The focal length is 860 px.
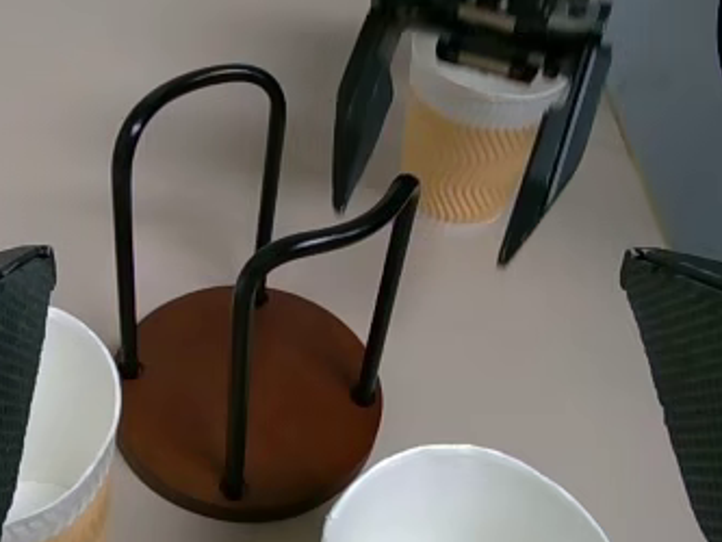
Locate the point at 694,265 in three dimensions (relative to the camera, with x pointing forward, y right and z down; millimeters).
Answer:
(96, 35, -1)

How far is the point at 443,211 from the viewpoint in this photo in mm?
425

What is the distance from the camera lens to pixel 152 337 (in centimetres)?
34.3

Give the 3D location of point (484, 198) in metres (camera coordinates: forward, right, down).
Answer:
(0.419, 0.058, -0.035)

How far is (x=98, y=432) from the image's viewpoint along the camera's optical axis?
255 mm

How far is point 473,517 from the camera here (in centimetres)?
24.3

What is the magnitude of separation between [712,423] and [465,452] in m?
0.14

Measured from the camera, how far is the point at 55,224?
0.39 m

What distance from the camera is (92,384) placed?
9.83 inches

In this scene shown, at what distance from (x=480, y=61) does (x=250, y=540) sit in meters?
0.18

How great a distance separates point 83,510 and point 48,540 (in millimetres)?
12

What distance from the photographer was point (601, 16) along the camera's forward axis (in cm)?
28.7

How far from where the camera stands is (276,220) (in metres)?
0.41

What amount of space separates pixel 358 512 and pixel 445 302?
0.17 m

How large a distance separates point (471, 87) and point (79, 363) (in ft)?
0.68

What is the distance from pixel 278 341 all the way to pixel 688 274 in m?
0.27

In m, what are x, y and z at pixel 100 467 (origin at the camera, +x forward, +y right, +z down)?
(0.226, -0.070, 0.053)

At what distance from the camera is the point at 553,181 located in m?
0.28
